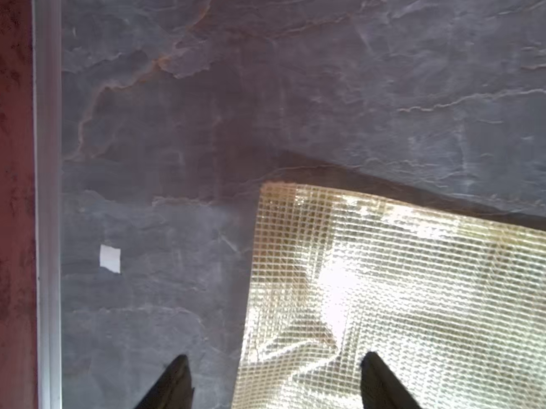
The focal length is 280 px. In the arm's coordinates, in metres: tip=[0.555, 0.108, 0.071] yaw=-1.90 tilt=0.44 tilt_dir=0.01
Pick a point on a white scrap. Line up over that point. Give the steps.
White scrap: pixel (110, 259)
Spot straight below the gripper: (291, 307)
Offset right in the image ~ -0.102 m
Offset up in the image ~ 0.020 m
Image right, in the arm's axes = (cos(yaw), sin(yaw)) = (cos(-1.90), sin(-1.90)) = (-0.323, -0.946)
Image up, in the arm's axes = (-sin(yaw), cos(yaw)) = (0.946, -0.323)
Move = offset right * image right + offset up * image up = -0.102 * (-0.323, -0.946) + 0.020 * (0.946, -0.323) = (0.052, 0.090) m
New position = tip + move = (0.555, 0.108) + (0.052, 0.090) = (0.607, 0.198) m
Distance to move = sqrt(0.052**2 + 0.090**2) = 0.104 m
Lined up before moving (within 0.02 m)? 0.104 >= 0.02, so no
